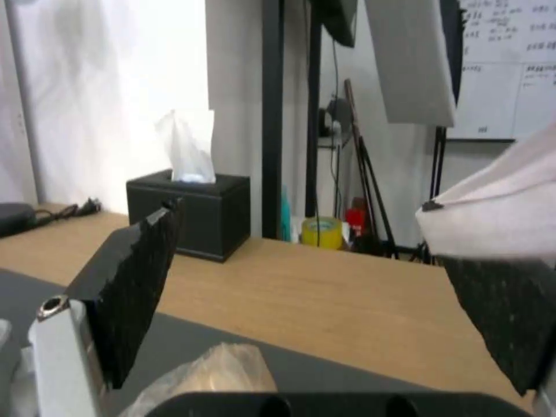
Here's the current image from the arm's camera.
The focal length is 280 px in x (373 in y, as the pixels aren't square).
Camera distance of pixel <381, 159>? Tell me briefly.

I'd say 2.66 m.

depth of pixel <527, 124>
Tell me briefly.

Roughly 2.02 m.

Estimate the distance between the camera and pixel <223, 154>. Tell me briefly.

Roughly 0.67 m.

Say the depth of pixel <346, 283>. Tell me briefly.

Looks like 0.44 m.

